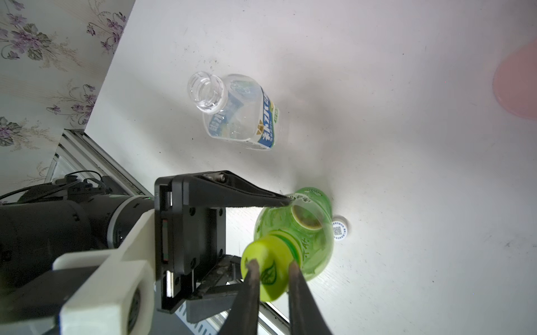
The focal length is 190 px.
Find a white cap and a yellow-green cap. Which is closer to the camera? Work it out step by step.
White cap: at (338, 231), depth ≈ 29.3 cm
Yellow-green cap: at (266, 269), depth ≈ 9.6 cm
Compare the depths: 9.6 < 29.3
Closer to the camera: yellow-green cap
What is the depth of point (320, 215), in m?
0.158
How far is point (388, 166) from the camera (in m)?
0.281
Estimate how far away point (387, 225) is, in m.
0.279
